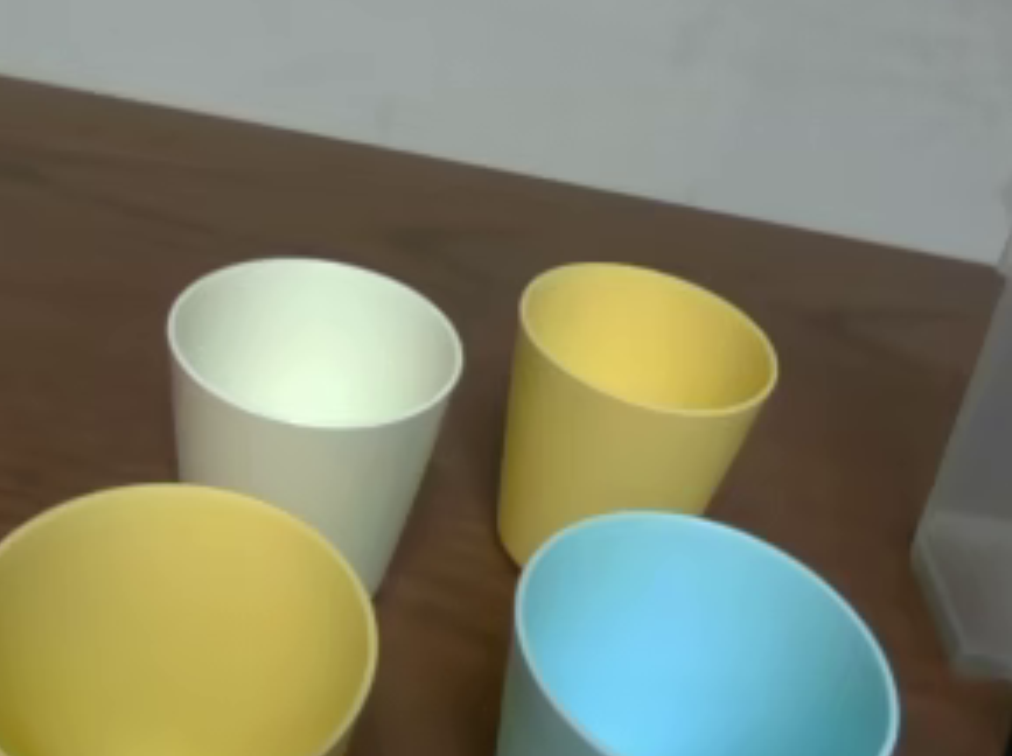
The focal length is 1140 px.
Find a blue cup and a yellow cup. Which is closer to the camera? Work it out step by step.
Blue cup: at (698, 701), depth ≈ 27.2 cm
Yellow cup: at (628, 320), depth ≈ 35.7 cm
Comparison: 27.2 < 35.7
Closer: blue cup
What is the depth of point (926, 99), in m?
0.554
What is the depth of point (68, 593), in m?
0.233
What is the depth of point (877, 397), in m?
0.478
